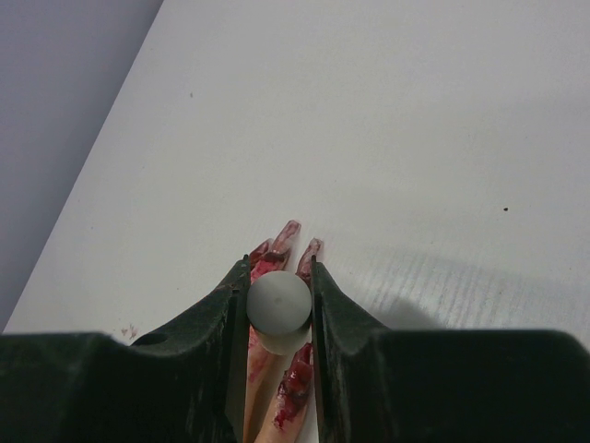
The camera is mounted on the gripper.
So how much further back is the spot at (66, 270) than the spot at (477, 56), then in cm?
24.4 cm behind.

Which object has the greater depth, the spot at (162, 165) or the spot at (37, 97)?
The spot at (37, 97), by depth.

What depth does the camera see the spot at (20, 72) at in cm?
49.7 cm from the camera.

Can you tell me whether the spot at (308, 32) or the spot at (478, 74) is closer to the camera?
The spot at (478, 74), I think.

